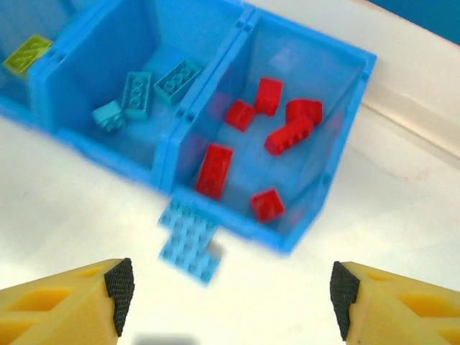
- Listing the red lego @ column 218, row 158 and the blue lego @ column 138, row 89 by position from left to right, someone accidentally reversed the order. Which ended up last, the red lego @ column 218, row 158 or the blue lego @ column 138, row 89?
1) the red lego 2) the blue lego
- 2) the blue lego
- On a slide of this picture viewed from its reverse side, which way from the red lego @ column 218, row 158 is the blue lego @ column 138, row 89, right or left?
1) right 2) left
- 1) right
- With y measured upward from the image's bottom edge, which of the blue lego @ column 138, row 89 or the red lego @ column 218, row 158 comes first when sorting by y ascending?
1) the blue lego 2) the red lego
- 2) the red lego
